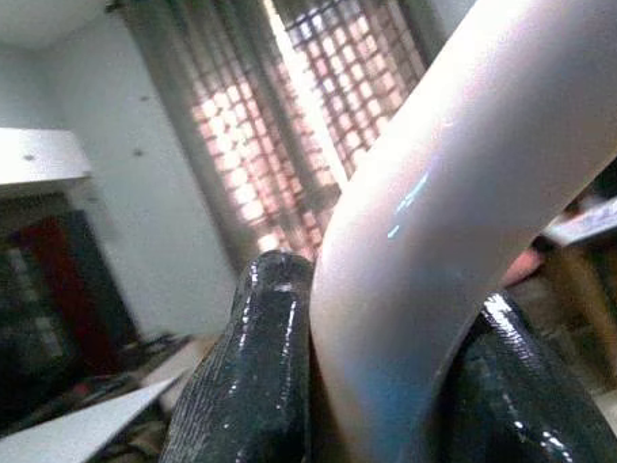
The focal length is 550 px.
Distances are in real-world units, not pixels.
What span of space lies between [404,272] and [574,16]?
0.033 metres

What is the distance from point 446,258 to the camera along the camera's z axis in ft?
0.204

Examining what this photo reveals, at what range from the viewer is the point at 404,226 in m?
0.063

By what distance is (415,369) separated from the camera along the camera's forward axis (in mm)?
65

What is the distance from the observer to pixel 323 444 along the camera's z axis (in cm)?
6.9

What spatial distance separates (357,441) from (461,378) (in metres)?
0.015

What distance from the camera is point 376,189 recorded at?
0.067 metres

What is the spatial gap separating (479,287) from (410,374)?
13mm

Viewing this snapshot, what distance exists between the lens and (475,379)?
0.062 m

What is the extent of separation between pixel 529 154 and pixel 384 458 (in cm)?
4.1

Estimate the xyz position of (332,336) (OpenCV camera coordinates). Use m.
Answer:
(0.003, 0.013, 0.067)

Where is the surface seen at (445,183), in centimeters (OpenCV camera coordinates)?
(1.6, -0.5, 6.2)

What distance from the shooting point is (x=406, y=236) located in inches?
2.48

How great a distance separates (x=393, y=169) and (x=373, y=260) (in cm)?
1.1

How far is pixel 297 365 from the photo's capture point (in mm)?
60

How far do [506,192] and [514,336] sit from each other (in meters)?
0.017

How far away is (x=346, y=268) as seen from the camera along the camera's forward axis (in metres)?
0.067

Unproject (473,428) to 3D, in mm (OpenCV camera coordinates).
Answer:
(19, 22, 61)
